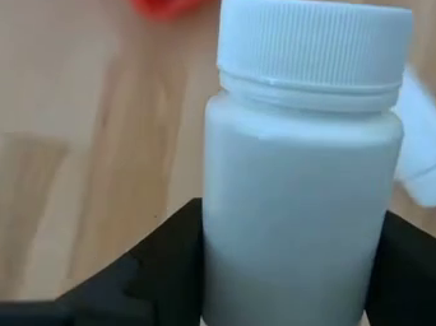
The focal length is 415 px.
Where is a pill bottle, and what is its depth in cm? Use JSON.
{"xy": [301, 172], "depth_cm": 7.0}
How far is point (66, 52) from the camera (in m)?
0.212
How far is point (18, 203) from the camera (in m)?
0.207
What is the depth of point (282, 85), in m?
0.069
